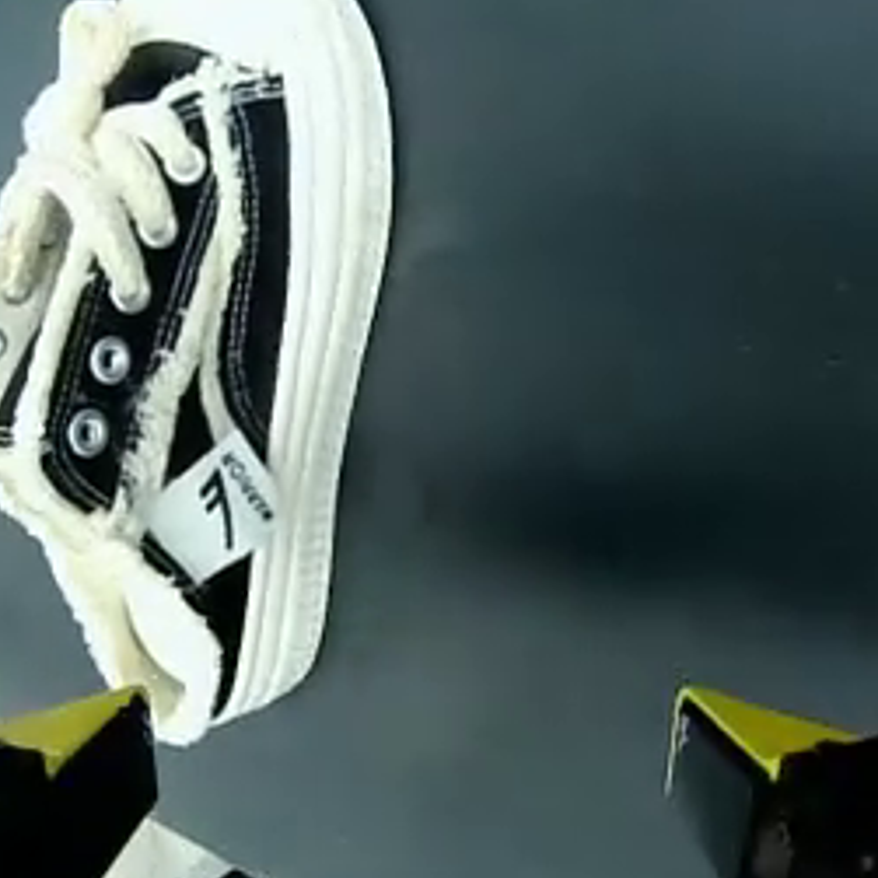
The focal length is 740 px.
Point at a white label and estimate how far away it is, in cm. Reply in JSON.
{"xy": [208, 515], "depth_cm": 19.3}
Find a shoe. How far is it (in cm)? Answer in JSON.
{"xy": [138, 365], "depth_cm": 17.5}
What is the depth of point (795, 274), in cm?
15.7
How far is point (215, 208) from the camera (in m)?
0.182
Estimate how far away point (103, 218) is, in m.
0.160
